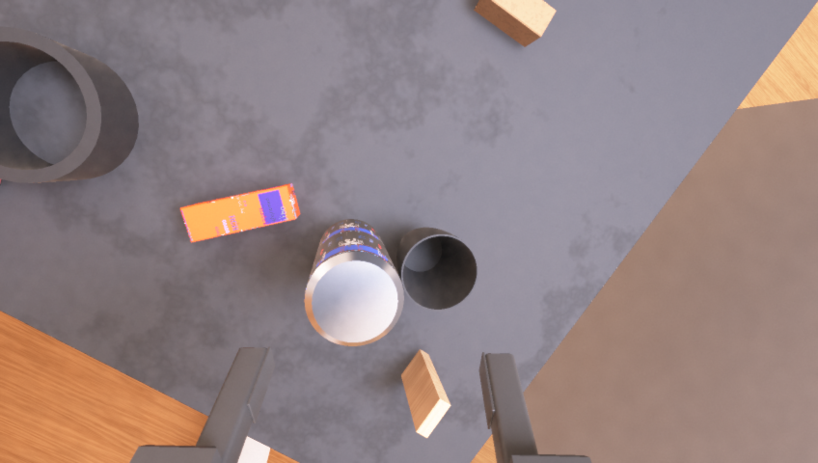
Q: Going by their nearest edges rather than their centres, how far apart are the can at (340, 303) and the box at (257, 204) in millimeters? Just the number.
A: 25
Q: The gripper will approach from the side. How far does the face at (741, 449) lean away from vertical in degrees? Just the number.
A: 0
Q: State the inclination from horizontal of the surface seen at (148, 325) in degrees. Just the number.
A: 0
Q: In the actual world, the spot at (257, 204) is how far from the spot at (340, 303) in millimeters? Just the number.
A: 125
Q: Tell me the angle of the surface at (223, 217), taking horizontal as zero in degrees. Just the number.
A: 0
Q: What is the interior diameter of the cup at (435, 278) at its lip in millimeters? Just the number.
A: 52
